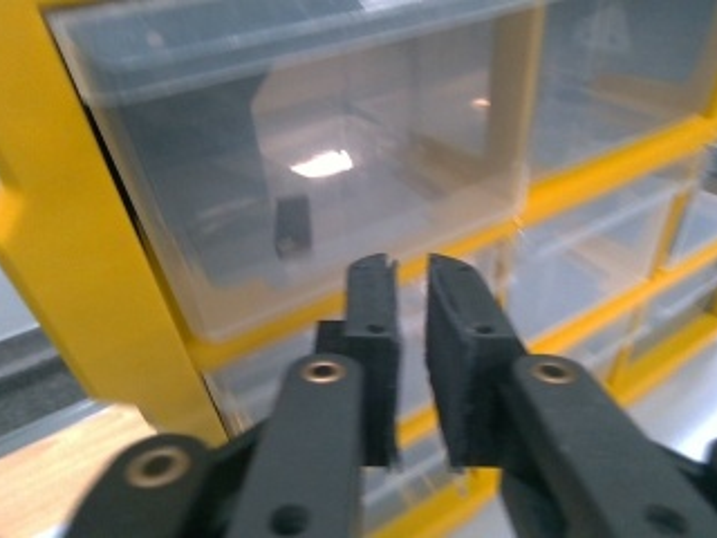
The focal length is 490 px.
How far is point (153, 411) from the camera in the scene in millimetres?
126

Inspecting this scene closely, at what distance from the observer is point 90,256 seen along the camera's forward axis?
3.81 inches

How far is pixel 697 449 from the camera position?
0.319 meters

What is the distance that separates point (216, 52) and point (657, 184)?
0.200 metres

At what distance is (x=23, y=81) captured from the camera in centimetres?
7.7

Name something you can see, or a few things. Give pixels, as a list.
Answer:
- clear drawer (330, 169)

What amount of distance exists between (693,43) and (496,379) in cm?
18.7

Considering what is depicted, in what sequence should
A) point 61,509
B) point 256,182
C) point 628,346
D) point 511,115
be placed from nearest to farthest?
point 256,182 → point 511,115 → point 628,346 → point 61,509

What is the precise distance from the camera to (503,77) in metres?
0.140

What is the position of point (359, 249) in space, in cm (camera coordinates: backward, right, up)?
(-13.6, 0.0, 0.5)

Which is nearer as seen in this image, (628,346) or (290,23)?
(290,23)

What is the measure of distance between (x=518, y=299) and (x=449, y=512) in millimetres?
142

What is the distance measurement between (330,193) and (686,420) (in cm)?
33.9

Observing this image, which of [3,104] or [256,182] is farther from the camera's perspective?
[256,182]

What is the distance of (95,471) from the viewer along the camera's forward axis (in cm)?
36.1

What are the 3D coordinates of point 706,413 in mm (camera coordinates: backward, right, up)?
(-339, 244, -101)

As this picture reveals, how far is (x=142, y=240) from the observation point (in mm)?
107

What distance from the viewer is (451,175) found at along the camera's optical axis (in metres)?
0.148
